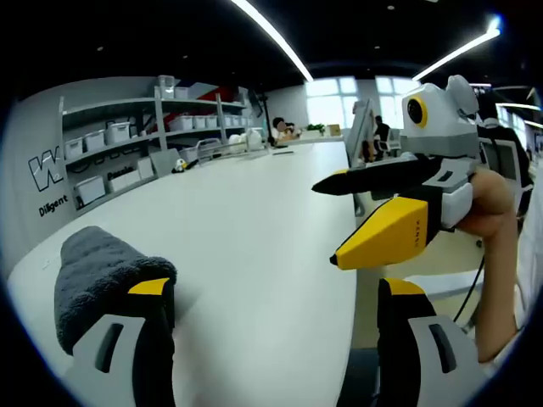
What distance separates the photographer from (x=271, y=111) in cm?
576.4

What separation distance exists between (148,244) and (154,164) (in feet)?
6.795

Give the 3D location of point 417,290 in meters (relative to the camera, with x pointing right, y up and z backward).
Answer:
(0.083, -0.051, -0.070)

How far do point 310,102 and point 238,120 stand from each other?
9.488ft

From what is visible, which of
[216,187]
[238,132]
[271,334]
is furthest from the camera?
[238,132]

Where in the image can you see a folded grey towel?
[100,270]

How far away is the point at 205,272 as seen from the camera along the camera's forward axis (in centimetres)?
15.4

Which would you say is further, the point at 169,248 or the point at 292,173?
the point at 292,173

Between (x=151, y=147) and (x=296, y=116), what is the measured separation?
182.03 inches

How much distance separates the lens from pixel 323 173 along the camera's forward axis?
17.32 inches

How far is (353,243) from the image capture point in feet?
0.236

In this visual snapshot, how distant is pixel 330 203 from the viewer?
10.25 inches

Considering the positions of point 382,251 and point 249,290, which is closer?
point 382,251

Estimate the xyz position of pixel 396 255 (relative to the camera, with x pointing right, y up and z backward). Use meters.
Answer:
(0.058, -0.025, -0.069)

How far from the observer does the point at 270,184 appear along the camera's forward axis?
41.6 centimetres

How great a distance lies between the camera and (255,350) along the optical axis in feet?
0.258

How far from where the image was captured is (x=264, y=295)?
0.401ft

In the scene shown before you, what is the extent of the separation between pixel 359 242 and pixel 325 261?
0.279 ft

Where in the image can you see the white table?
[254, 212]
